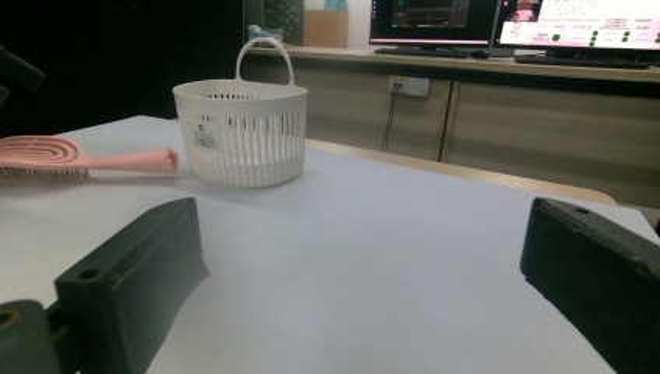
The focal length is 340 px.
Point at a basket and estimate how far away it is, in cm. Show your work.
Position in the image: (240, 133)
Endpoints: (179, 124), (305, 96)
Size in the image = sqrt((305 - 179)**2 + (124 - 96)**2) = 129 px
Actual size ~ 14.4 cm
Distance from the camera = focal length * actual size / size in the image = 340 * 14.4 / 129 = 38.0 cm
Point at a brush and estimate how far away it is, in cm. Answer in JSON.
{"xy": [86, 159], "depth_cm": 37.8}
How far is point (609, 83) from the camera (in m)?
1.197
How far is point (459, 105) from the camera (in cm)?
144.3
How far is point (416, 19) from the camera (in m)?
1.704
